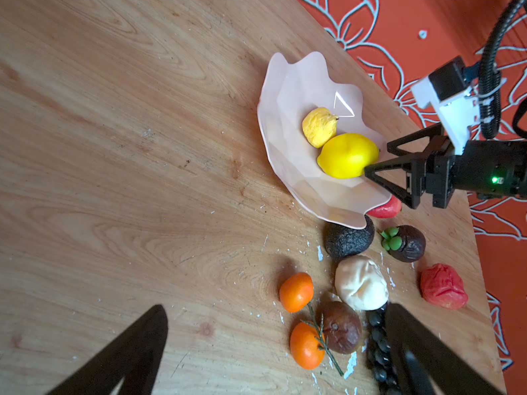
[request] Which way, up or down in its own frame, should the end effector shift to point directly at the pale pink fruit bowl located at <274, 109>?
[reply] Up.
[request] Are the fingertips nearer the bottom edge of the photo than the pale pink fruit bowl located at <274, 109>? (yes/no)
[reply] Yes.
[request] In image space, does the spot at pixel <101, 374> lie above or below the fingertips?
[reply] Below.
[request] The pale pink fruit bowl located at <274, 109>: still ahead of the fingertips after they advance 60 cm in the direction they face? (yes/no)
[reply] No.
